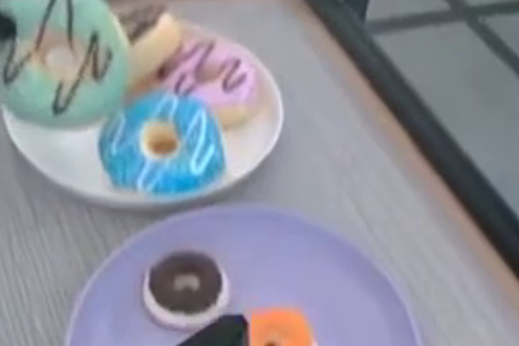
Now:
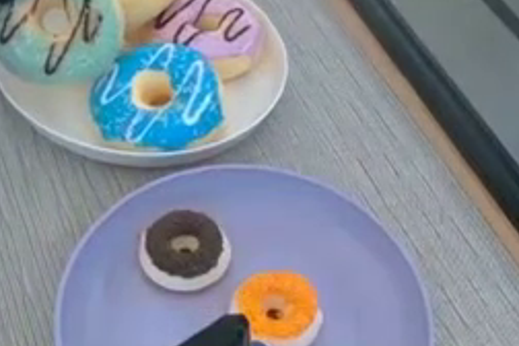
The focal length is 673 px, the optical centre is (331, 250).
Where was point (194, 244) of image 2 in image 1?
[195, 282]
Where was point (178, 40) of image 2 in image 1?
[179, 90]
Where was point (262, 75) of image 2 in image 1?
[259, 122]
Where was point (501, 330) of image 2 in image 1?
out of view
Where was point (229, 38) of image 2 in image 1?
[228, 86]
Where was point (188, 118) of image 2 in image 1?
[194, 166]
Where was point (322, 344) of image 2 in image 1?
out of view
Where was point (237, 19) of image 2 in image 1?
[235, 69]
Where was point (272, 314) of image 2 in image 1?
out of view
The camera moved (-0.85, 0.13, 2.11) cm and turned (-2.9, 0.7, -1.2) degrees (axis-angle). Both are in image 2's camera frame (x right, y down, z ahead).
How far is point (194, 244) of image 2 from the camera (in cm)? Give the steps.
Same point in image 1: (195, 282)
Lens distortion: small
Corrected for the turn = (195, 282) rotated by (2.9, -0.7, 1.2) degrees = (186, 245)
Disparity in x = 186 - 194 = -8 px, too small to triangulate
Depth by eye: about 38.1 cm
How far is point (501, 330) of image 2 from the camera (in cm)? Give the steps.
Same point in image 1: out of view, so can't triangulate
Depth by eye: about 41.4 cm
